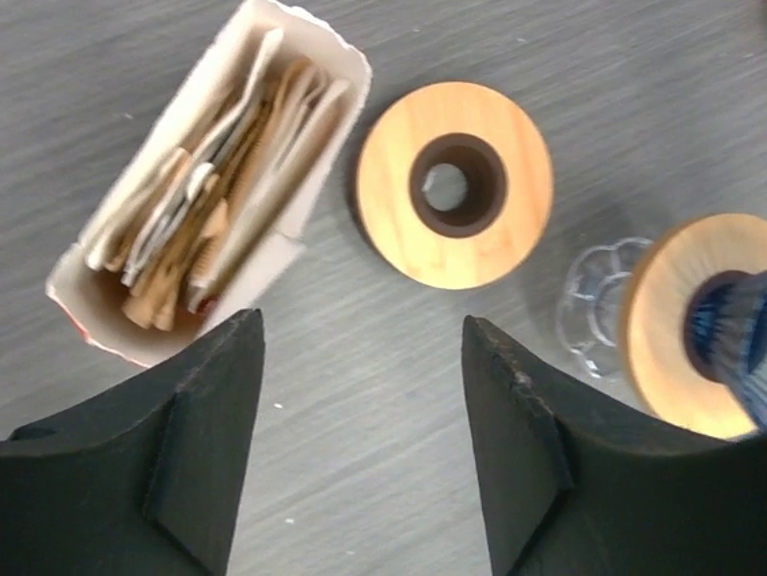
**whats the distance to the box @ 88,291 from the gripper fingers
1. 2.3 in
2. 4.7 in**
2

